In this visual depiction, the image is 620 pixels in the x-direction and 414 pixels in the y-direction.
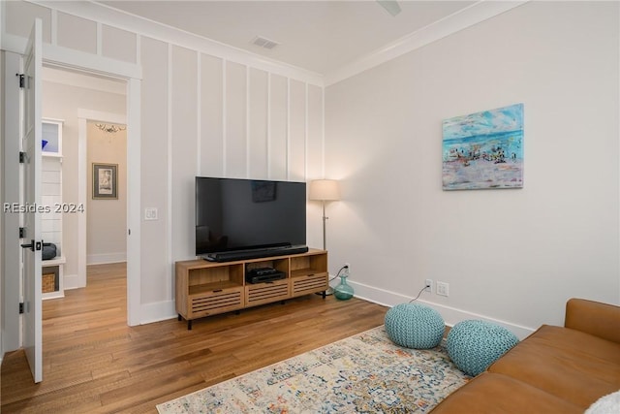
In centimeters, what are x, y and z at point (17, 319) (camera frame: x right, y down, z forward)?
(-229, 88, 260)

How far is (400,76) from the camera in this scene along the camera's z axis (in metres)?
3.51

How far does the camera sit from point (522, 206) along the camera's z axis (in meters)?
2.61

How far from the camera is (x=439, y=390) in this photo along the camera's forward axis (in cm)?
199

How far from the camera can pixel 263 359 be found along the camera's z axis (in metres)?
2.41

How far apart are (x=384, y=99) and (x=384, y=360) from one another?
8.71 feet

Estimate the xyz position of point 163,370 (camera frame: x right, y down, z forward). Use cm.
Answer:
(-99, 110, 224)

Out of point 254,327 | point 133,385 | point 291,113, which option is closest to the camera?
point 133,385

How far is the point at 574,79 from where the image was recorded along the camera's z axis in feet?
7.72

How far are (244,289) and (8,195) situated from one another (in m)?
2.04

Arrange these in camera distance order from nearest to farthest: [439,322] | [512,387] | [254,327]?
[512,387] < [439,322] < [254,327]

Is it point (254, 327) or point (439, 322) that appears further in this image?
point (254, 327)

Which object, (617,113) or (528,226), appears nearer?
(617,113)

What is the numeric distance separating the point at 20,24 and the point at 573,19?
164 inches

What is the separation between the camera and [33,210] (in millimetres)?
2084

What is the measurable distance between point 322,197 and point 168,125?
6.09 feet

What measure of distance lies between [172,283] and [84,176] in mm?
2477

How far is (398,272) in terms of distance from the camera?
3.55 meters

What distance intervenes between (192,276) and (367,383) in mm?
2032

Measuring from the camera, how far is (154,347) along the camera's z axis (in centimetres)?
261

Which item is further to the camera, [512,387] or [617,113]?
[617,113]

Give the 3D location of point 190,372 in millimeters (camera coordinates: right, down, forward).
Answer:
(-796, 1102, 2211)

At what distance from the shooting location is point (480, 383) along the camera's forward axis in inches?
52.6
